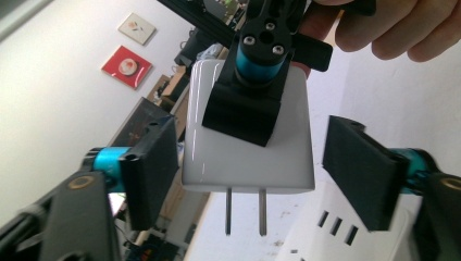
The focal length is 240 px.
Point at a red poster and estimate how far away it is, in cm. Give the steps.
Pixel: (127, 67)
Opposite edges: (111, 57), (143, 77)
Span in the image = √((143 − 111)² + (77 − 57)²) = 38 px
True span ≈ 50.4 cm
Depth = focal length × true span ÷ span in the image = 240 × 50.4 ÷ 38 = 318.3 cm
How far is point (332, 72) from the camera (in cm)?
34.8
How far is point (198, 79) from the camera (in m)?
0.124
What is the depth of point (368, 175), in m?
0.080
